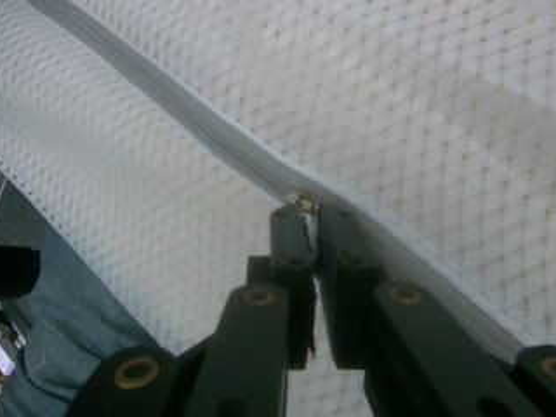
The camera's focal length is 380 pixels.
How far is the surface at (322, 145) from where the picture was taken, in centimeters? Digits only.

14.8

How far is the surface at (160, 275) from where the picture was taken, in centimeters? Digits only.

17.4

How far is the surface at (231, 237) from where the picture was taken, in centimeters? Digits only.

16.3

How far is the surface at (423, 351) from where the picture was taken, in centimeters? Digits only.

5.6

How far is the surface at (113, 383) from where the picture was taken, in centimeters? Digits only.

5.2

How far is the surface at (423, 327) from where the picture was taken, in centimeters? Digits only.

6.2

